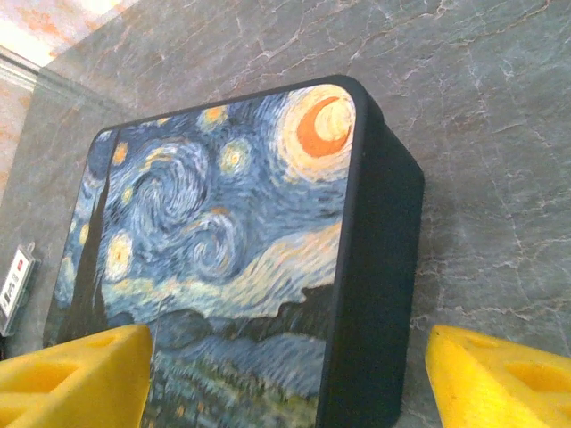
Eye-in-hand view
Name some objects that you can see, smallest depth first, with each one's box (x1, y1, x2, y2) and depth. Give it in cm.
1. starry night box: [45, 77, 424, 428]; 11.2 cm
2. clear plastic case: [0, 243, 39, 337]; 38.7 cm

